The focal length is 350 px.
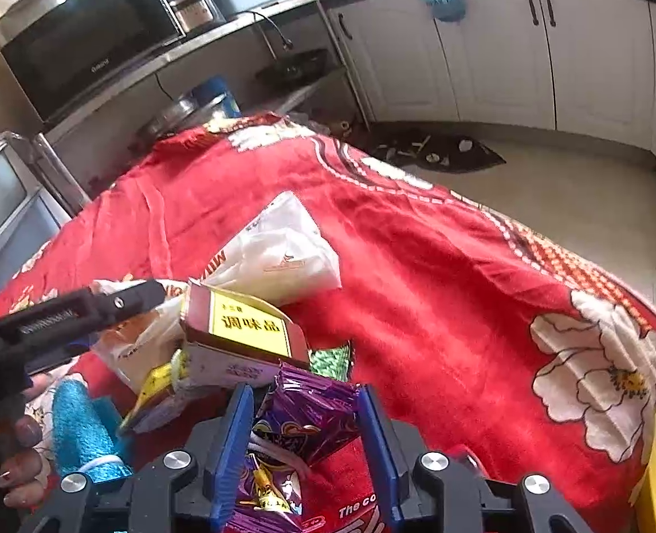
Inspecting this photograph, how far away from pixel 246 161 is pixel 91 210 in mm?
364

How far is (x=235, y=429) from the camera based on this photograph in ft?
0.280

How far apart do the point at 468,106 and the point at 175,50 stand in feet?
3.549

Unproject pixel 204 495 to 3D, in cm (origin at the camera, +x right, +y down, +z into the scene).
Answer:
(-2.6, 4.9, 6.1)

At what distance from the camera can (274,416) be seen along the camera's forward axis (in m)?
0.110

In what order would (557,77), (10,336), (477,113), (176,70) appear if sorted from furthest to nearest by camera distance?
(477,113) → (176,70) → (557,77) → (10,336)

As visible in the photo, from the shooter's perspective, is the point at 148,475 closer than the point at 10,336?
Yes

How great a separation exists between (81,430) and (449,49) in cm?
145.2

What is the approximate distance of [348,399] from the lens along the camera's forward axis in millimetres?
112

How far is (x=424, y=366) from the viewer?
6.07 inches

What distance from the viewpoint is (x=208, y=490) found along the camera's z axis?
0.062 meters

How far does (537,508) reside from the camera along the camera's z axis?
5.2cm

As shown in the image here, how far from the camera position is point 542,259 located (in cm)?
18.1

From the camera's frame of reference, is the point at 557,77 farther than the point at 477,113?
No

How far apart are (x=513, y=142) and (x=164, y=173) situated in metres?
1.311

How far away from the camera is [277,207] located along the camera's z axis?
8.12 inches

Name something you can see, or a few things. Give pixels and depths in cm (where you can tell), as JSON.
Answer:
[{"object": "blue-green sponge cloth", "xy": [78, 418], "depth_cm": 16.0}, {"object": "purple snack wrapper", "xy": [302, 423], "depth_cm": 11.0}, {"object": "white bag", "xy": [279, 251], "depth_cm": 18.5}, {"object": "microwave", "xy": [78, 44]}, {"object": "seasoning box", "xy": [246, 338], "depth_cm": 13.2}]

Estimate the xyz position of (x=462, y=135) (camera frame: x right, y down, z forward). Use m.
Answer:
(0.578, -0.573, 1.362)
